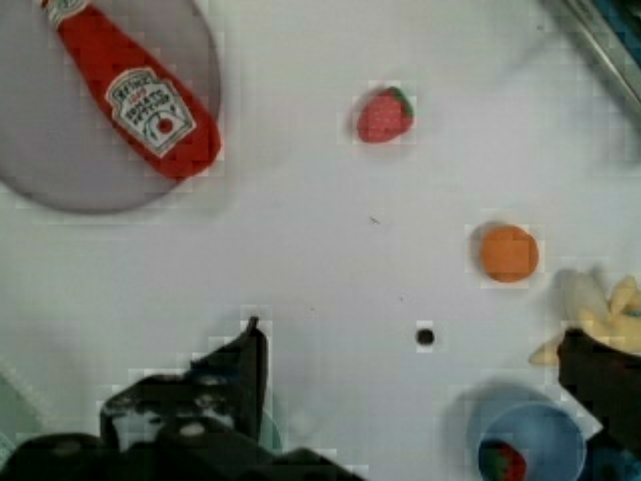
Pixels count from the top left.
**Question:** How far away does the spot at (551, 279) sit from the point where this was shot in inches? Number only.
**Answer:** 23.1

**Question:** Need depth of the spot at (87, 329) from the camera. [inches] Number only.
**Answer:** 21.9

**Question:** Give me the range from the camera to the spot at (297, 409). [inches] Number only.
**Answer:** 22.3

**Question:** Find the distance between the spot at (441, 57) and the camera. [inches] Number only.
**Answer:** 22.8

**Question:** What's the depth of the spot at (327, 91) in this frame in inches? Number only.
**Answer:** 22.5

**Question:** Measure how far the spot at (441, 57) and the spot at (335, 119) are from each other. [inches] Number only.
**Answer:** 4.5

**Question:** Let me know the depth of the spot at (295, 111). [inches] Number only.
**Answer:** 22.4

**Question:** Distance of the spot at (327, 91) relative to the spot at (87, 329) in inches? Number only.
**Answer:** 12.2

